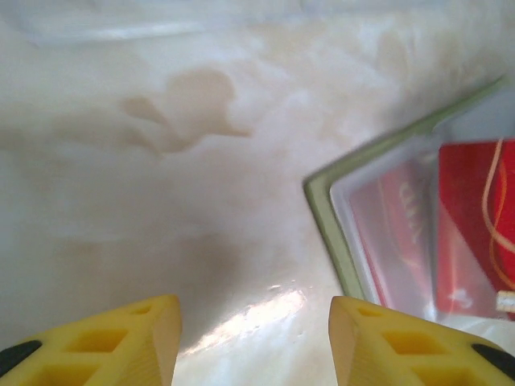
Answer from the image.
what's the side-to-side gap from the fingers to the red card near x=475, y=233 Just about 3.9 in right.
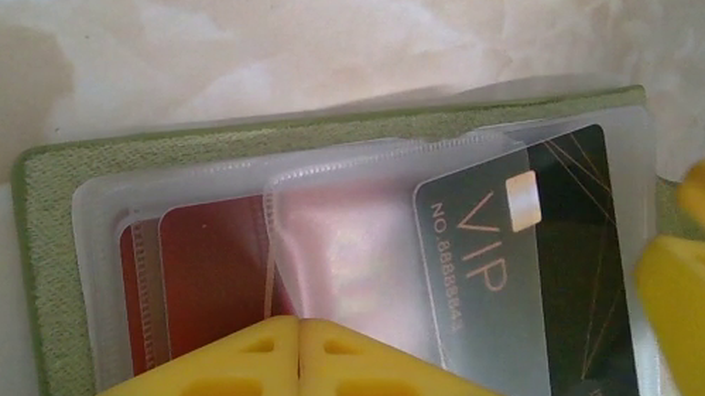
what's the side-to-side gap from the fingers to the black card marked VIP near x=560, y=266 Just about 2.1 in right.
